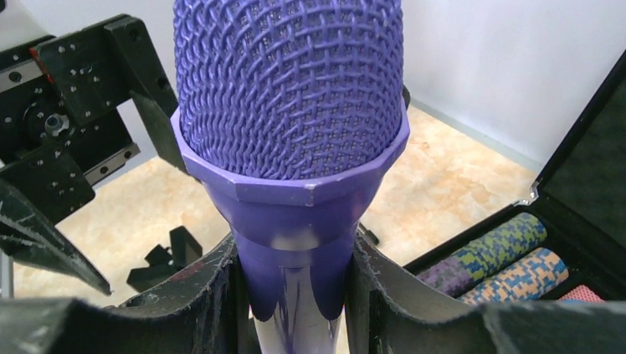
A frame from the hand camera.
1. Measure how far the point at [369, 323] and the point at [208, 105] are from each other. (Unit: centimeters) Answer in JSON.
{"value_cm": 6.2}
2. Tell me the distance between the point at [171, 45] and the point at [250, 96]. (Unit: centimeters) Answer in JSON.
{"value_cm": 68.5}
3. Would you say the point at [369, 323] or the point at [525, 252] is farther from the camera? Answer in JSON.
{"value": "point at [525, 252]"}
